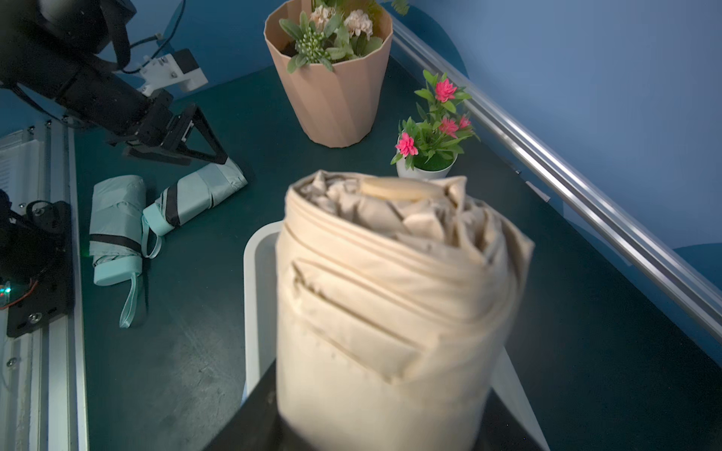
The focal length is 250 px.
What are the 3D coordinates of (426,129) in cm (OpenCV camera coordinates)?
(9.7, -11.7, 36.9)

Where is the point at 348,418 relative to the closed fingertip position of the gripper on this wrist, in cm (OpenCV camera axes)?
(-0.8, -1.0, -4.0)

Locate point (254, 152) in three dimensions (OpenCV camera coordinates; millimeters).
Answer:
(-218, -120, 520)

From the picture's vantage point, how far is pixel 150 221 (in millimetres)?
409

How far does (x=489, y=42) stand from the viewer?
45.4 centimetres

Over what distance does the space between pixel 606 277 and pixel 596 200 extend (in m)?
0.122

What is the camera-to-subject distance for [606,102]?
1.100 ft

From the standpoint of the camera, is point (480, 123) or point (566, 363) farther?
point (480, 123)

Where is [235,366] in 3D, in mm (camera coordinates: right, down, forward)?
(-167, 189, 339)

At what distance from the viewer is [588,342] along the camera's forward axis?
0.358 metres

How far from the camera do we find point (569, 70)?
0.360 metres

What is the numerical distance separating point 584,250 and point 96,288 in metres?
0.782

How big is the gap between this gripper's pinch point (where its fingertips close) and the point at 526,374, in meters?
0.360

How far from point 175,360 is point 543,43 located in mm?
674

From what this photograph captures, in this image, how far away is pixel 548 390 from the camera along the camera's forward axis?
0.331 meters

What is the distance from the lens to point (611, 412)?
1.048 ft

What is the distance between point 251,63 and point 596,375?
0.839 m

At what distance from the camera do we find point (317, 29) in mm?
360

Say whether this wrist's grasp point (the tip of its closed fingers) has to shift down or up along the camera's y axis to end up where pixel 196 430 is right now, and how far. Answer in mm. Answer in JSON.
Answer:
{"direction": "down", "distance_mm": 193}

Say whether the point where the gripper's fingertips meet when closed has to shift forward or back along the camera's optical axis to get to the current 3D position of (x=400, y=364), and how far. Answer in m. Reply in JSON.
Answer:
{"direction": "back", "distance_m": 0.042}

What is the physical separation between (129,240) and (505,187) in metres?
0.646

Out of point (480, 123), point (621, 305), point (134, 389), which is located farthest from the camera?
point (480, 123)

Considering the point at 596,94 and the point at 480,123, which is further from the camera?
the point at 480,123

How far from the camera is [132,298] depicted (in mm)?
360

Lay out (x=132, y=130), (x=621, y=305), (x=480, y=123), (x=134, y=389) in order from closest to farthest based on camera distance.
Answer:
(x=132, y=130), (x=134, y=389), (x=621, y=305), (x=480, y=123)

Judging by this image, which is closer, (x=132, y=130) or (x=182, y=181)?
(x=132, y=130)

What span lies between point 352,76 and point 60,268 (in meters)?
0.514
